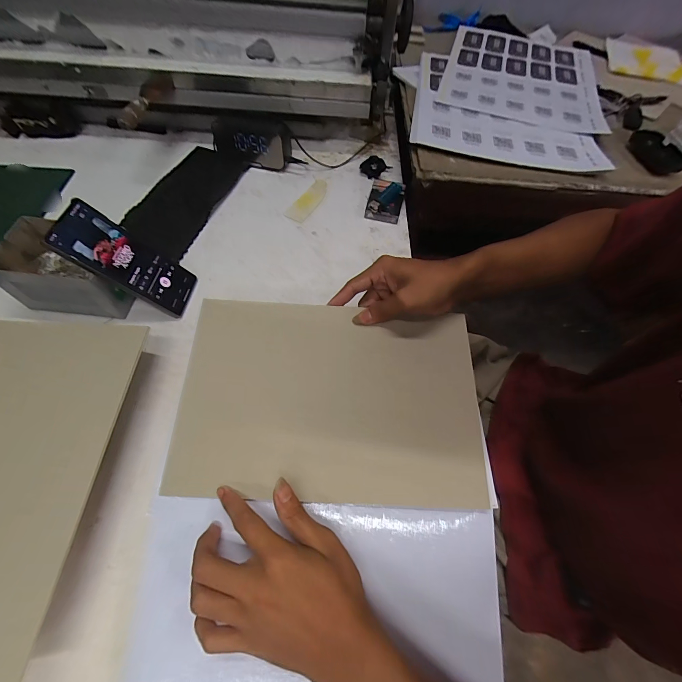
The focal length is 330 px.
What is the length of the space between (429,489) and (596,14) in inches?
49.87

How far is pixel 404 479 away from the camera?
1.011 feet

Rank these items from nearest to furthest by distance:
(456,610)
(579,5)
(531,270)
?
(456,610) < (531,270) < (579,5)

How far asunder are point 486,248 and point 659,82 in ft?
2.849

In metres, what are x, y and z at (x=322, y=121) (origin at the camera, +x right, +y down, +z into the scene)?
(-0.038, -0.455, 0.674)

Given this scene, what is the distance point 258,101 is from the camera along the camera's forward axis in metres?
0.626

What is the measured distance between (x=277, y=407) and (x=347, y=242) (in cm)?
32.8

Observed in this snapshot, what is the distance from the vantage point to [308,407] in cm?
34.0

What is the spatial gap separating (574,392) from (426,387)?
0.162 meters

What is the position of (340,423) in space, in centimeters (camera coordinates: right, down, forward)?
(-0.1, 8.4, 33.1)

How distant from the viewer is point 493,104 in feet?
2.076

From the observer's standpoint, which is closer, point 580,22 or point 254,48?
point 254,48

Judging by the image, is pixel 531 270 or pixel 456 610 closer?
pixel 456 610

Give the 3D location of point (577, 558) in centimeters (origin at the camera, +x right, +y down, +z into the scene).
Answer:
(23.5, 21.6, 32.3)

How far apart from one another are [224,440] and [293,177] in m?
0.535

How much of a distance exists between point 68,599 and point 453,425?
39.6cm

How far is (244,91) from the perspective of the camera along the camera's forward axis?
61.3cm

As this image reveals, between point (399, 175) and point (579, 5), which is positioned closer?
point (399, 175)

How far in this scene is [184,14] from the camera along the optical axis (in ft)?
2.051

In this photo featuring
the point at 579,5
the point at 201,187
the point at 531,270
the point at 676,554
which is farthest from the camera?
the point at 579,5

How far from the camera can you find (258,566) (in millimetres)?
247

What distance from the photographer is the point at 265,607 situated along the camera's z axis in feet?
0.768

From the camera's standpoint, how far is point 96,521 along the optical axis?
332mm
